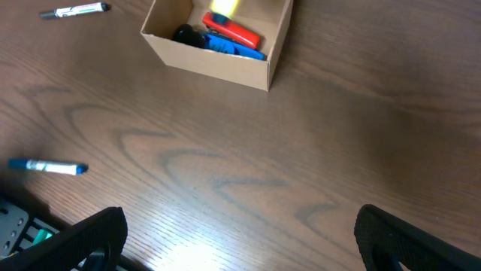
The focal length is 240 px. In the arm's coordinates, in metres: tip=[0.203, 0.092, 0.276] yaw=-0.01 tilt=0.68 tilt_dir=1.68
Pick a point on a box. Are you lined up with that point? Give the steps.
Box: pixel (263, 15)
Spot straight below the gripper: (257, 204)
Error right in the image ≈ 0.016 m
Error up in the image ≈ 0.327 m
Image right, in the arm's axes = (cos(yaw), sin(yaw)) = (cos(-0.01), sin(-0.01)) = (1.000, -0.010)
Image up, in the arm's axes = (-sin(yaw), cos(yaw)) = (0.010, 1.000)
Move = error right × image right + error up × image up = 0.016 × (1.000, -0.010) + 0.327 × (0.010, 1.000) = (0.019, 0.327) m
Goal = tip + move = (0.203, 0.092) + (0.019, 0.327) = (0.222, 0.419) m
Distance to move = √(0.019² + 0.327²) = 0.328 m
Lined up (within 0.02 m)? 0.328 ≥ 0.02, so no
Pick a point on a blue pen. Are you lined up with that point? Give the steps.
Blue pen: pixel (72, 168)
Spot straight below the gripper: (257, 204)
Error right in the image ≈ -0.310 m
Error up in the image ≈ 0.054 m
Image right, in the arm's axes = (cos(yaw), sin(yaw)) = (cos(-0.01), sin(-0.01)) = (1.000, -0.010)
Image up, in the arm's axes = (-sin(yaw), cos(yaw)) = (0.010, 1.000)
Move = error right × image right + error up × image up = -0.310 × (1.000, -0.010) + 0.054 × (0.010, 1.000) = (-0.309, 0.057) m
Goal = tip + move = (0.203, 0.092) + (-0.309, 0.057) = (-0.106, 0.149) m
Distance to move = √((-0.309)² + 0.057²) = 0.314 m
Lined up (within 0.02 m)? 0.314 ≥ 0.02, so no
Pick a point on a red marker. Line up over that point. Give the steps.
Red marker: pixel (218, 22)
Spot straight below the gripper: (257, 204)
Error right in the image ≈ -0.059 m
Error up in the image ≈ 0.289 m
Image right, in the arm's axes = (cos(yaw), sin(yaw)) = (cos(-0.01), sin(-0.01)) = (1.000, -0.010)
Image up, in the arm's axes = (-sin(yaw), cos(yaw)) = (0.010, 1.000)
Move = error right × image right + error up × image up = -0.059 × (1.000, -0.010) + 0.289 × (0.010, 1.000) = (-0.056, 0.290) m
Goal = tip + move = (0.203, 0.092) + (-0.056, 0.290) = (0.147, 0.382) m
Distance to move = √((-0.056)² + 0.290²) = 0.295 m
Lined up to begin with (within 0.02 m)? 0.295 ≥ 0.02, so no
